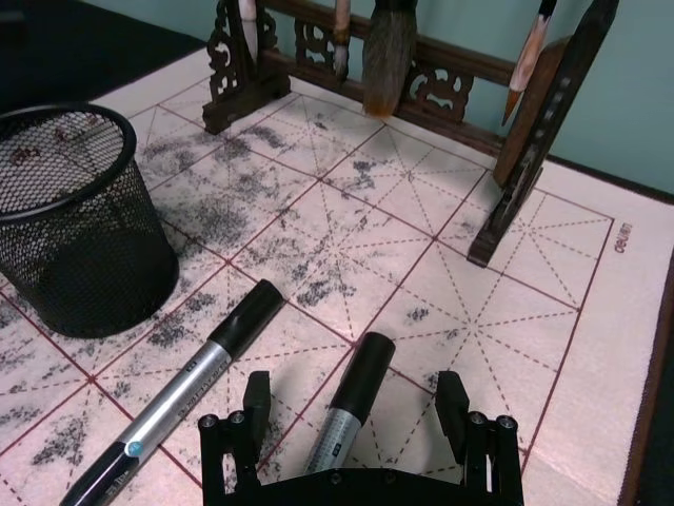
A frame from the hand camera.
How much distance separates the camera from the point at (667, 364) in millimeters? around 224 millimetres
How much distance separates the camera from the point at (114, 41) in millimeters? around 479 millimetres
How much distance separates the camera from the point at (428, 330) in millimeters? around 238 millimetres
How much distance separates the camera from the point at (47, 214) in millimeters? around 165 millimetres
